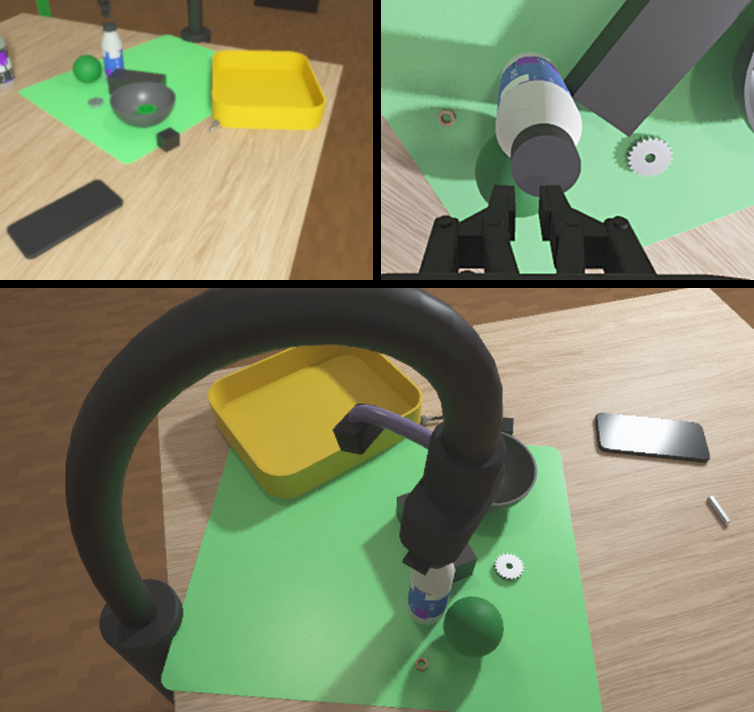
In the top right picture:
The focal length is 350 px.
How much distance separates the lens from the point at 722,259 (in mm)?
377

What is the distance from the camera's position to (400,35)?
0.785 ft

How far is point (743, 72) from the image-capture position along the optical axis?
0.798 feet

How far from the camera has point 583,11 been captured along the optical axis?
0.256 m

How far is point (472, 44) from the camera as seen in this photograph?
25.2 centimetres

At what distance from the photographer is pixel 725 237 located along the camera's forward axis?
0.366m

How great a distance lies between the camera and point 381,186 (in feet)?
0.956

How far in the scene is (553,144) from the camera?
0.147 metres

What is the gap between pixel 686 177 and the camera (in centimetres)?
33.1
